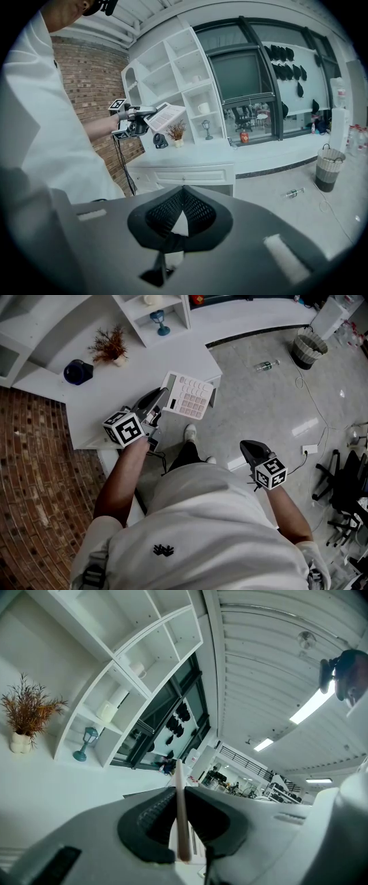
**Please tell me the depth of the spot at pixel 265,689 as seen from the camera.**
5.3ft

**Please tell me the depth of the spot at pixel 228,711 as seen from the camera.**
10.0ft

**Please tell me the depth of the spot at pixel 194,736 as seen from the camera.**
10.9ft

**Please tell me the depth of the spot at pixel 150,781 as seen from the camera.**
5.7ft

**Please tell me the depth of the spot at pixel 204,748 as seen from the camera.**
13.2ft

